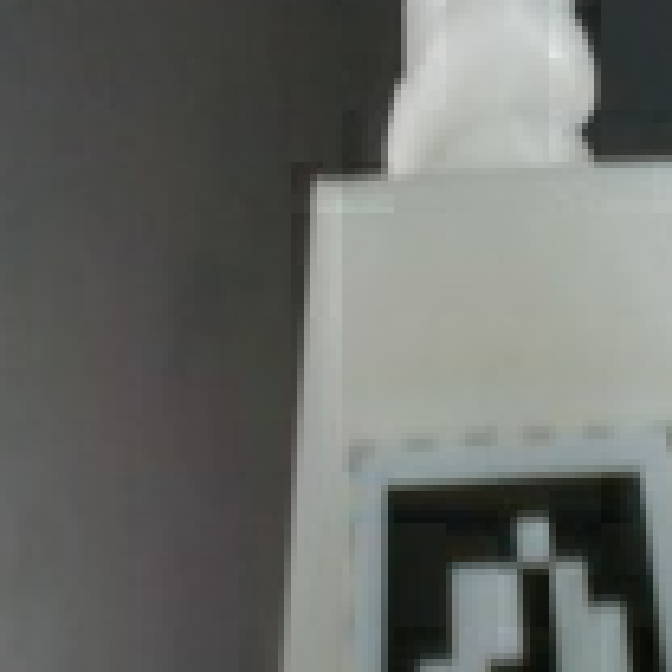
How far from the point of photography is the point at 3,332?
17.3 centimetres

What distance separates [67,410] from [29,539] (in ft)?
0.047

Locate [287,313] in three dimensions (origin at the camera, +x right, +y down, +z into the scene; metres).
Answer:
(-0.008, -0.002, 0.168)

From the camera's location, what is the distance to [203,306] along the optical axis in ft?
0.555

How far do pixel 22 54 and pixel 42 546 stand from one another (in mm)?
45

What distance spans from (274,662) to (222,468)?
2.0cm

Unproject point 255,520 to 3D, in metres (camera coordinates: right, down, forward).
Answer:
(-0.013, 0.017, 0.171)

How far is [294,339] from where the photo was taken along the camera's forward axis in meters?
0.168

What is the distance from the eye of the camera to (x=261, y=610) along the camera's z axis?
17.2 centimetres

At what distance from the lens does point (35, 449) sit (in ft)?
0.571

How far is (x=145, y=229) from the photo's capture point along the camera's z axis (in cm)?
16.9

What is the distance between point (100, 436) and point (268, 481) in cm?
2.8

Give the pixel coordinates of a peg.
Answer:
(500, 42)

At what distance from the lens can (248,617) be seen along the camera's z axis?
6.78 inches

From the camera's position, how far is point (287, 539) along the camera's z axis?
0.171m
